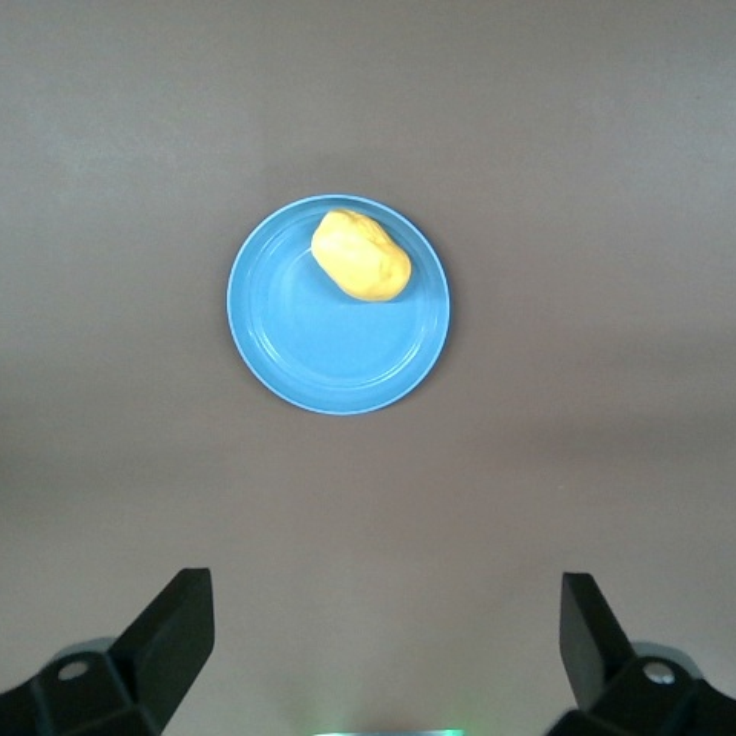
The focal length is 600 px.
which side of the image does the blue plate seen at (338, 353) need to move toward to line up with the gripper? Right.
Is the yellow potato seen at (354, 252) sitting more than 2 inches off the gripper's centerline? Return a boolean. True
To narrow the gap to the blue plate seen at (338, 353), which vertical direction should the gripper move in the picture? Up.
